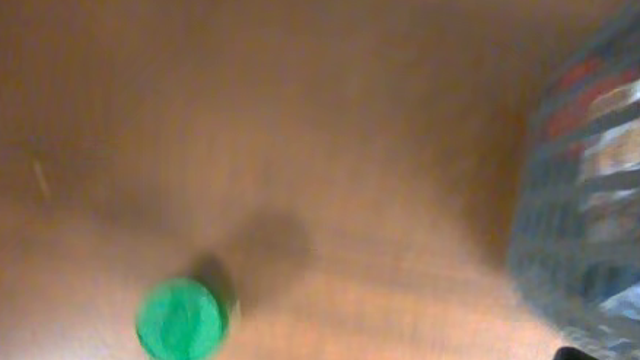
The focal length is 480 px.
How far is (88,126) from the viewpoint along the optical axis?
44.2 centimetres

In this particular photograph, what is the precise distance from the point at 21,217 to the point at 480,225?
1.403 feet

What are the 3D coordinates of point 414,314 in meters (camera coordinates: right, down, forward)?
(0.086, 0.122, 0.424)

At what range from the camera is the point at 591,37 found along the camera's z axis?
44.1cm

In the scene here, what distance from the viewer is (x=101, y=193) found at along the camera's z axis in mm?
437

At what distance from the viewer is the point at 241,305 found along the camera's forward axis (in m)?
0.427

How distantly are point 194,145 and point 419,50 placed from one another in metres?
0.223

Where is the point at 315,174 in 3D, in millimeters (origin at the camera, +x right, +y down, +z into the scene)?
(-4, -5, 435)

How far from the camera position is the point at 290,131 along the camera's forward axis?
0.438 metres

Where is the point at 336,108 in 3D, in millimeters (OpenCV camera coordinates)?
(14, -65, 439)

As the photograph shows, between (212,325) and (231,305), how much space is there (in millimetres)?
84

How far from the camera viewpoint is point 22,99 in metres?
0.445

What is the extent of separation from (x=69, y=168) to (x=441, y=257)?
0.355 m

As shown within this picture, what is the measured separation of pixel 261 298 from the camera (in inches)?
16.81

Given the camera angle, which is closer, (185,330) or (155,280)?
(185,330)

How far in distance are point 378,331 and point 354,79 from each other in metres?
0.231

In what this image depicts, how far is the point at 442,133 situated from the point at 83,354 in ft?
1.282

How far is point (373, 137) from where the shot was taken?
1.433ft

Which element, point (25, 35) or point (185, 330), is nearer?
point (185, 330)

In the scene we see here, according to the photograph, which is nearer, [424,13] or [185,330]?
[185,330]

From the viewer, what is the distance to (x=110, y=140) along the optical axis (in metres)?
0.441
